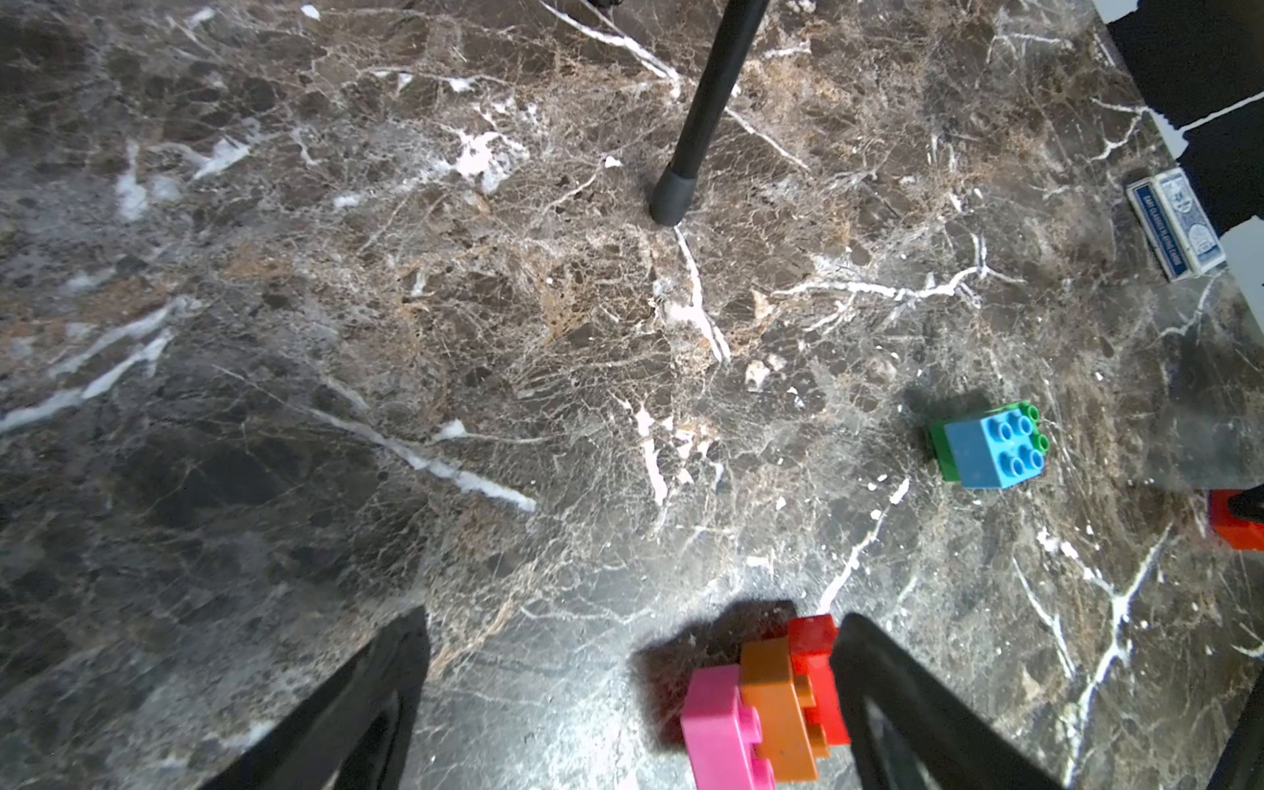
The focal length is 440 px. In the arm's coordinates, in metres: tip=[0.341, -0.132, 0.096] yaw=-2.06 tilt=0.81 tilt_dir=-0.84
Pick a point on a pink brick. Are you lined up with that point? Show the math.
Pink brick: at (717, 722)
Going straight down, the gripper lands at: (549, 584)
Offset right in the image ≈ 0.052 m
Offset up in the image ≈ -0.039 m
Image right, in the arm's axes = (cos(yaw), sin(yaw)) = (cos(-2.06), sin(-2.06)) = (-0.470, -0.883)
Image up, in the arm's axes = (-sin(yaw), cos(yaw)) = (0.883, -0.470)
Move = offset right * image right + offset up * image up = 0.052 * (-0.470, -0.883) + (-0.039) * (0.883, -0.470) = (-0.059, -0.028) m
Goal = tip + move = (0.341, -0.132) + (-0.059, -0.028) = (0.282, -0.160) m
Distance to move = sqrt((-0.059)^2 + (-0.028)^2) = 0.065 m
Lined up (within 0.02 m)? 0.065 >= 0.02, so no
